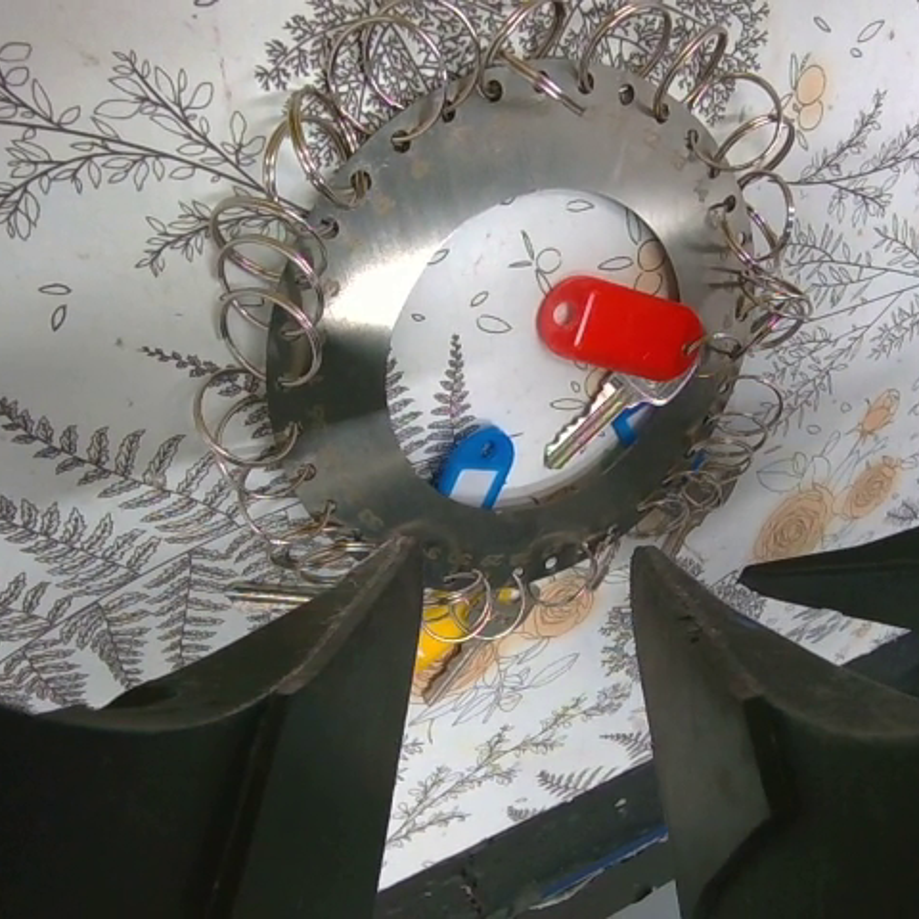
If a curtain were drawn across the photo starting from the left edge, would the red key @ (x=604, y=324) be hidden before the centre is?
Answer:
no
Would turning the camera to the right make the red key @ (x=604, y=324) drift toward the edge of the frame?
Answer:
no
